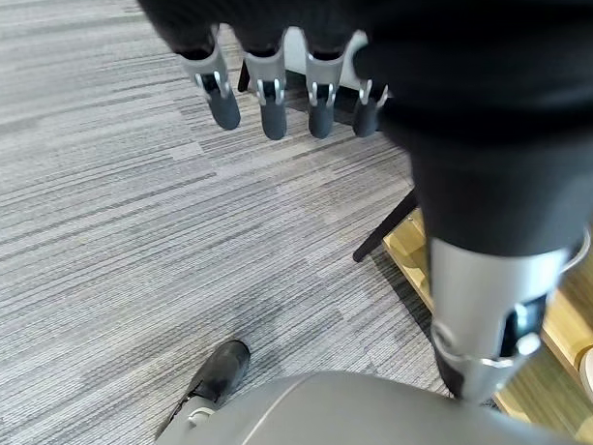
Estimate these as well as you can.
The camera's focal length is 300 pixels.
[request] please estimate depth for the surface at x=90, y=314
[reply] 0.541 meters
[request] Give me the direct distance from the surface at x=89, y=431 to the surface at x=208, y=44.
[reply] 0.615 meters
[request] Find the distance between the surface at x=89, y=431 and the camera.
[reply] 0.469 meters
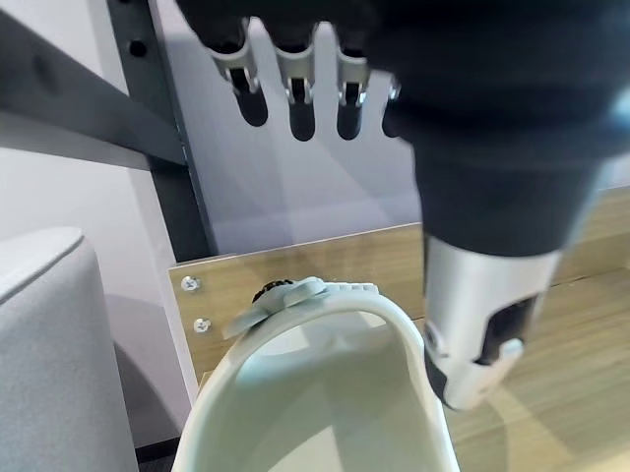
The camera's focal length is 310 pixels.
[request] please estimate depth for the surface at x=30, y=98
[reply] 0.083 meters
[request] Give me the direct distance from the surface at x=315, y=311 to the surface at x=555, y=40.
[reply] 0.097 meters
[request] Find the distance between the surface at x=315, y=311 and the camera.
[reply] 0.116 meters
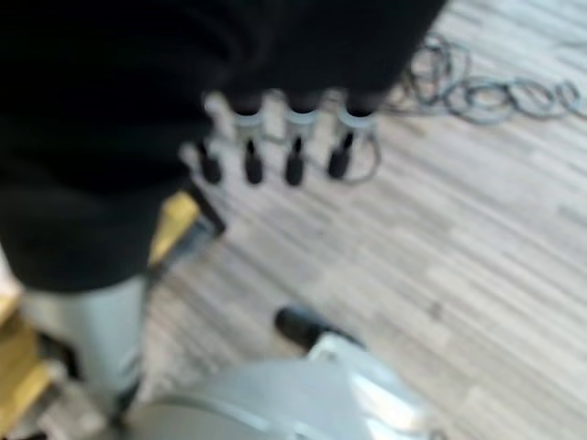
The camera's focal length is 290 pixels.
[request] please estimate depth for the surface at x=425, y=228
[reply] 0.671 meters
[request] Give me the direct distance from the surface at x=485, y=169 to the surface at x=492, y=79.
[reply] 0.308 meters
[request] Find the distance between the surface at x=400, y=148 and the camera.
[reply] 0.751 meters
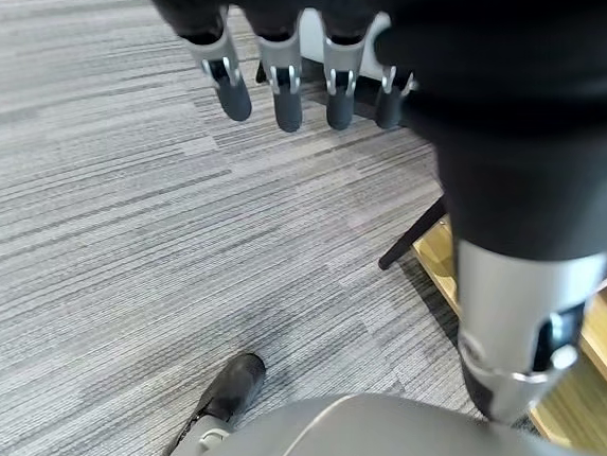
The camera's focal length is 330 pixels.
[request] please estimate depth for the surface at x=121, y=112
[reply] 0.743 meters
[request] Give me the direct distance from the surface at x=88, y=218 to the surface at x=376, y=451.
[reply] 0.675 meters
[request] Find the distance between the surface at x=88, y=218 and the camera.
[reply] 0.625 meters
